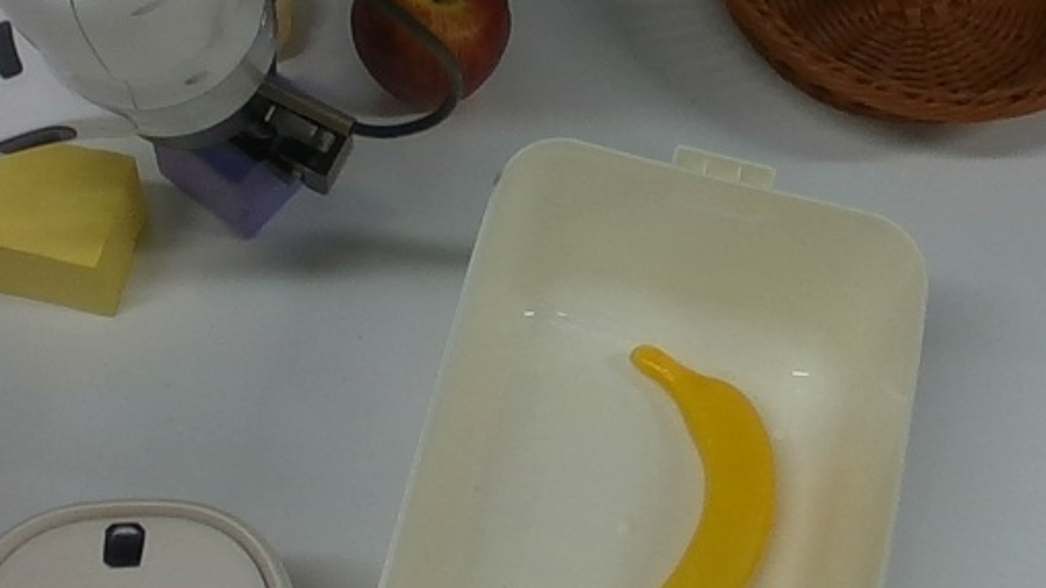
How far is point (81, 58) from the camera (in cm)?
60.1
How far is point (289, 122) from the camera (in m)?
0.792
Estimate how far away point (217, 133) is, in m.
0.751
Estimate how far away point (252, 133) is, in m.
0.791
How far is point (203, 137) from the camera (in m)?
0.749
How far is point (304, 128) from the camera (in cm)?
79.1
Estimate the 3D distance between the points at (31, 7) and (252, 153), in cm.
25.9
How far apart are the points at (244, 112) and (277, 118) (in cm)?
4.3
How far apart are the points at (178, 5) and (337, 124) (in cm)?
21.8
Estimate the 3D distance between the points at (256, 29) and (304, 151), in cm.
12.6
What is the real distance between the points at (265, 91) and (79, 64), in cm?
15.4
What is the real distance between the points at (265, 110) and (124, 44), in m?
0.190
